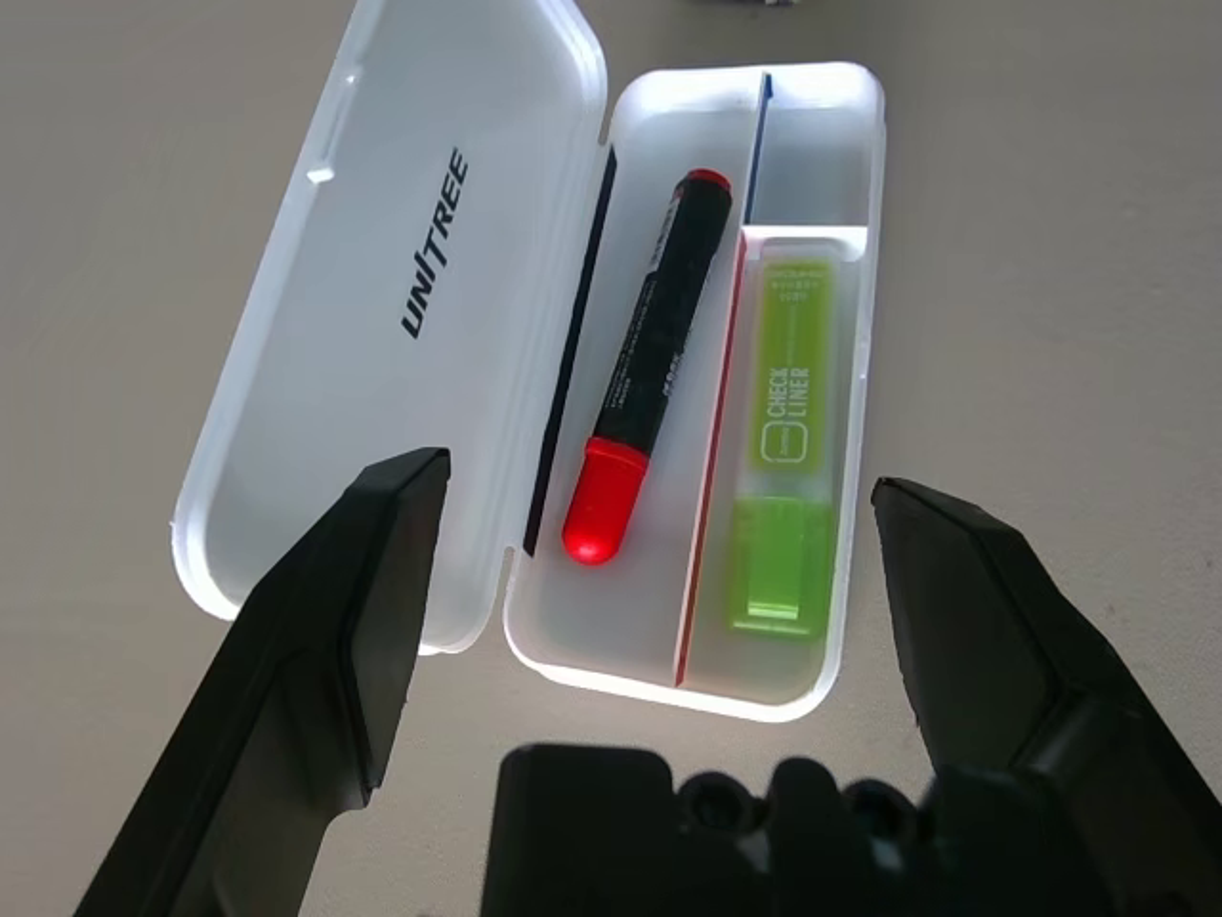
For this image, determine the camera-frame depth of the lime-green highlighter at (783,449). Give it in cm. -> roughly 19.9 centimeters
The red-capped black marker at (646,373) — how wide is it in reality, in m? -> roughly 0.017 meters
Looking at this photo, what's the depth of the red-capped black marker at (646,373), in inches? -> roughly 8.5 inches
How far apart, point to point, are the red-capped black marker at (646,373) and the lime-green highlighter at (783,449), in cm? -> roughly 4.5 centimeters
